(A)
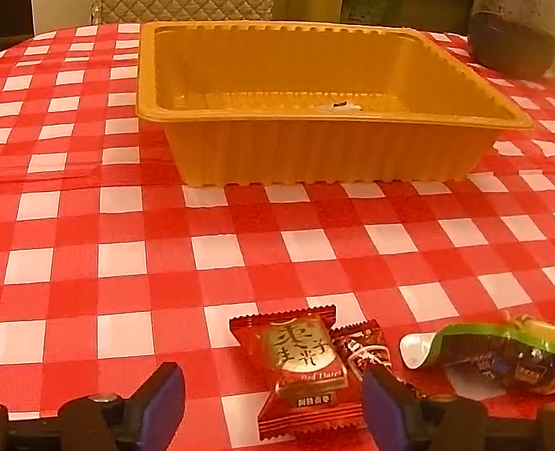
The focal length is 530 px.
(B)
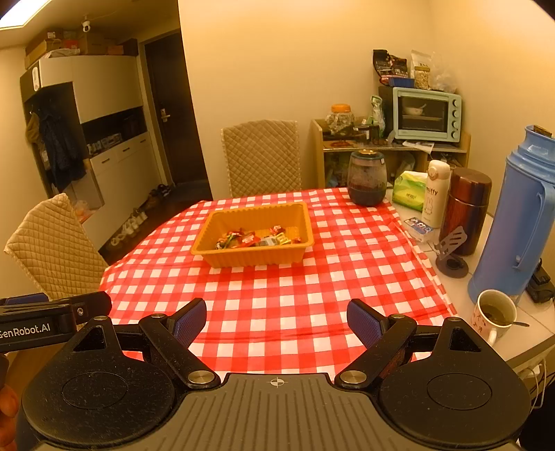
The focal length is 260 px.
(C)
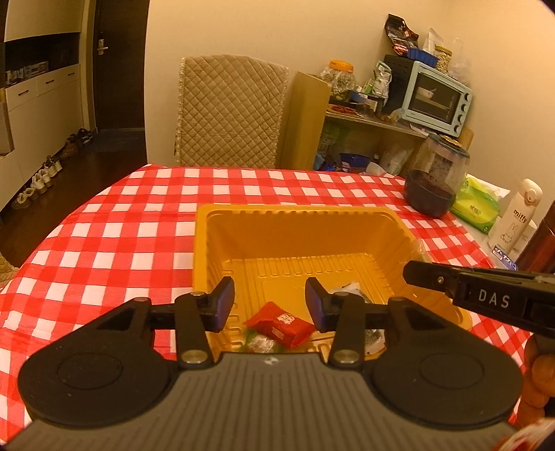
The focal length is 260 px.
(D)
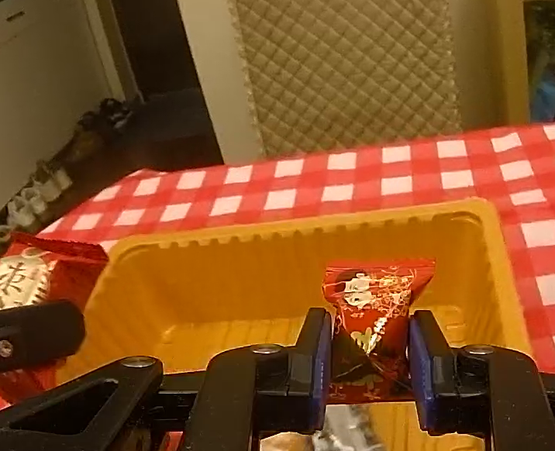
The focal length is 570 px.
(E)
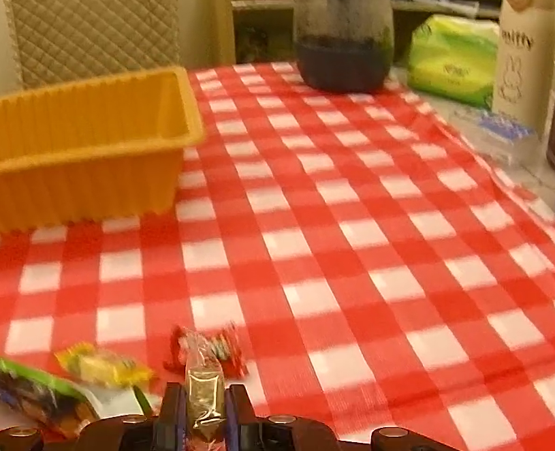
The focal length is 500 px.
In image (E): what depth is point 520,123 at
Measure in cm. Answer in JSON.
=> {"value_cm": 47.6}
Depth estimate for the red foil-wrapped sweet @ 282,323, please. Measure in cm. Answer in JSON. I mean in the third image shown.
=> {"value_cm": 22.9}
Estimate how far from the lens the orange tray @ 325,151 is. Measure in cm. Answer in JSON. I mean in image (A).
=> {"value_cm": 35.0}
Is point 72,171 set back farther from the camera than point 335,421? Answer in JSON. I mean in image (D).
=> {"value": true}
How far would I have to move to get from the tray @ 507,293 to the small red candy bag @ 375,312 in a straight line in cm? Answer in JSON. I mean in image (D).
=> {"value_cm": 17.0}
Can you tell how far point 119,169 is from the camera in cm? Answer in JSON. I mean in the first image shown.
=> {"value_cm": 36.7}
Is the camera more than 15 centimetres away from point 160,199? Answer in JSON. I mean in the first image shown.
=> {"value": true}
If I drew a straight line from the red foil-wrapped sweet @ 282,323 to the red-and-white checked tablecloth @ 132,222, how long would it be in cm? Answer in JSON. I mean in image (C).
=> {"value_cm": 26.0}
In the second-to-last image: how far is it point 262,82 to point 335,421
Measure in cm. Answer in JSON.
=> {"value_cm": 95.2}
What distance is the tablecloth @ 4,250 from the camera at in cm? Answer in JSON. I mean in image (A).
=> {"value_cm": 29.1}
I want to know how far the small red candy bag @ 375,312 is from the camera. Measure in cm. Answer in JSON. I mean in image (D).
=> {"value_cm": 14.1}
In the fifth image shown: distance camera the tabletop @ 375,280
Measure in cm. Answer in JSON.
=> {"value_cm": 31.3}
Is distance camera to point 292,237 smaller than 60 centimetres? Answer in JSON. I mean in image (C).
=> {"value": true}
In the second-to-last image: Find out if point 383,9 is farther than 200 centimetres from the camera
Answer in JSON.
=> {"value": false}
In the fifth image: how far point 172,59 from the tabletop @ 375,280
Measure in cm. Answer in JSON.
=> {"value_cm": 108.3}
